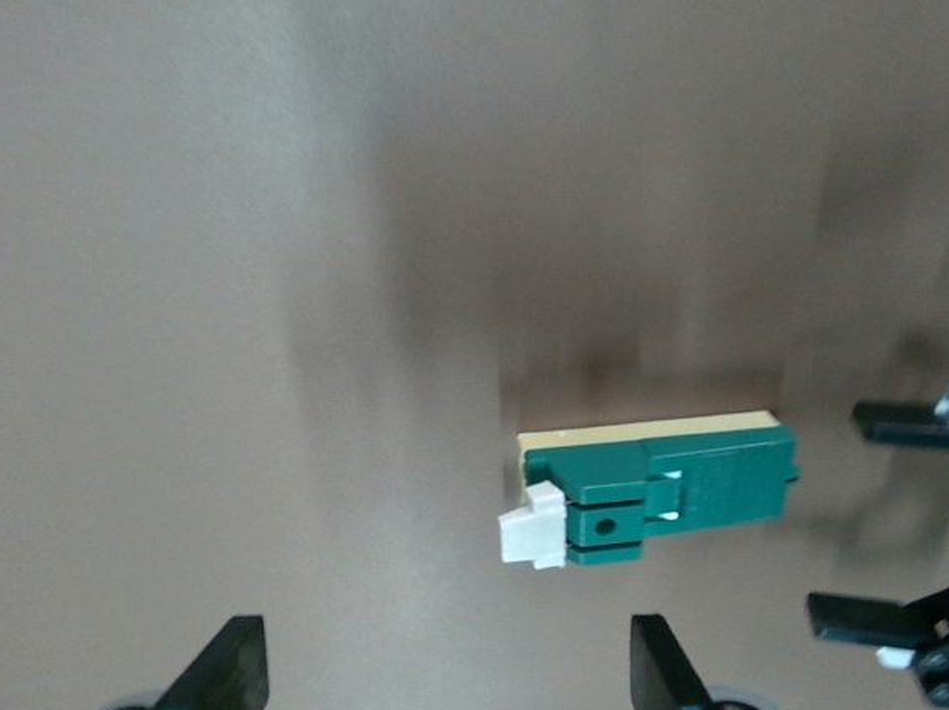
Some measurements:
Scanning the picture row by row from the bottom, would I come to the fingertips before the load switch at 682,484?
Yes.
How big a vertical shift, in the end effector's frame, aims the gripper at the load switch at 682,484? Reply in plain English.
In the wrist camera image, the vertical offset of the load switch at 682,484 from the gripper's pointing line is 1 cm up.
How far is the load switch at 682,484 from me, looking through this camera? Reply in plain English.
The distance between the lens and the load switch at 682,484 is 28 cm.
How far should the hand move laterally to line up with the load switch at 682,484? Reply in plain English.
The sideways correction needed to align the end effector with the load switch at 682,484 is 10 cm to the right.
